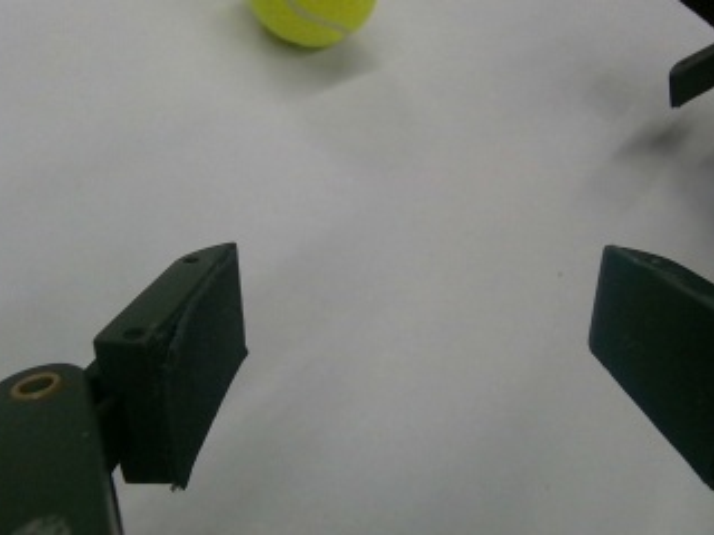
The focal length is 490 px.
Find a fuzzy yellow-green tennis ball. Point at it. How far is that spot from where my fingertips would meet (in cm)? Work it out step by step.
Where the fingertips would meet: pixel (411, 276), depth ≈ 11.2 cm
Fuzzy yellow-green tennis ball: pixel (313, 23), depth ≈ 21.4 cm
Forward = object depth - fingertip depth = 21.4 - 11.2 = 10.2 cm
Right of the fingertips ≈ -3.4 cm
Down from the fingertips ≈ -11.1 cm
Total distance = √(forward² + right² + down²) = √(10.2² + (-3.4)² + (-11.1)²) = 15.5 cm
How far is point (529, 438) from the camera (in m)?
0.19
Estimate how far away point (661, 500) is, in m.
0.20
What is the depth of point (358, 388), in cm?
17.7
